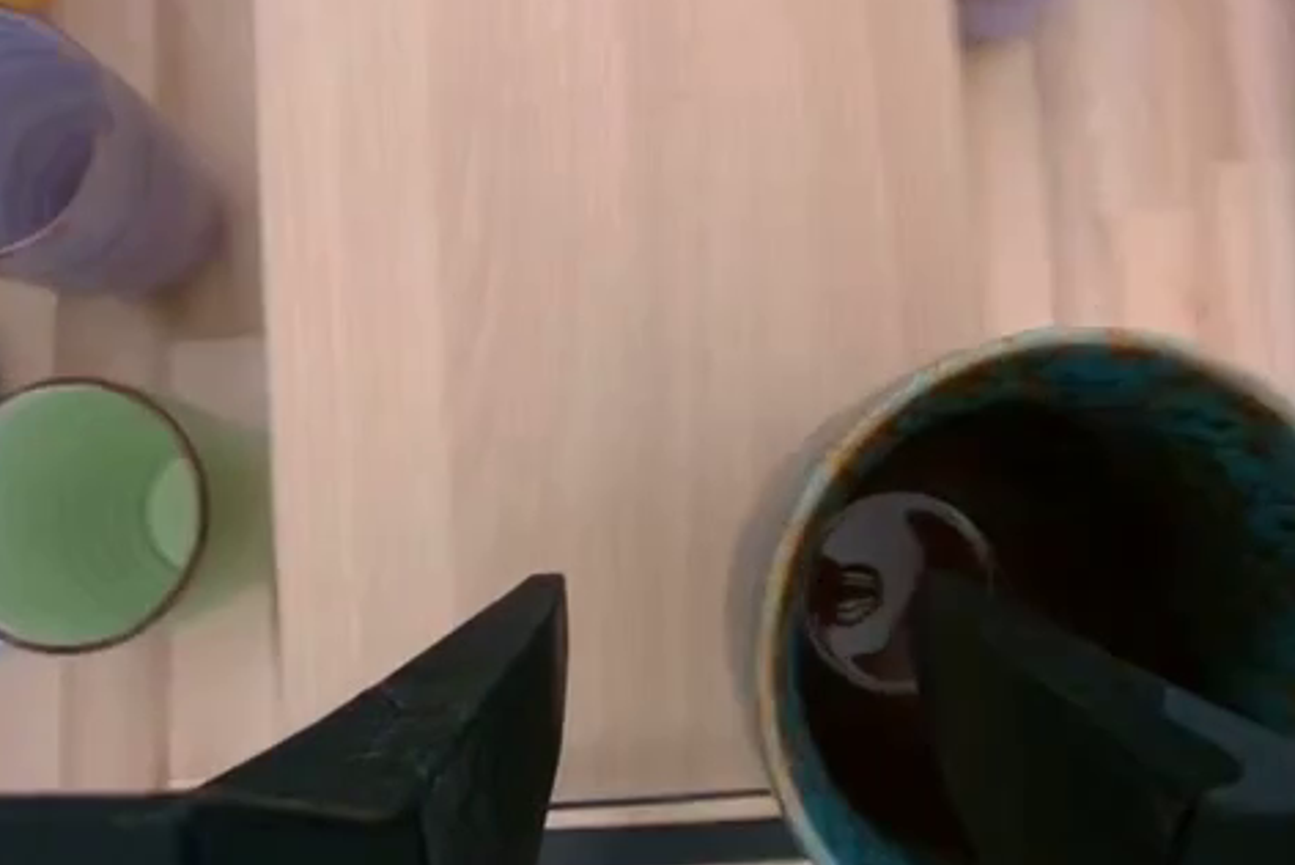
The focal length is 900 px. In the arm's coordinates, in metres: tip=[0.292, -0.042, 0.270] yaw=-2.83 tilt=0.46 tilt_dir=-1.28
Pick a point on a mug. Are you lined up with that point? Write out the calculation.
Mug: at (1085, 600)
Spot straight below the gripper: (738, 599)
Gap right in the image ≈ 0.083 m
Gap up in the image ≈ -0.004 m
Image right, in the arm's axes = (cos(yaw), sin(yaw)) = (cos(-2.83), sin(-2.83)) = (-0.952, -0.307)
Image up, in the arm's axes = (-sin(yaw), cos(yaw)) = (0.307, -0.952)
Move = gap right × image right + gap up × image up = 0.083 × (-0.952, -0.307) + (-0.004) × (0.307, -0.952) = (-0.080, -0.022) m
Goal = tip + move = (0.292, -0.042) + (-0.080, -0.022) = (0.212, -0.064) m
Distance to move = √((-0.080)² + (-0.022)²) = 0.083 m
Lined up (within 0.02 m)? 0.083 ≥ 0.02, so no
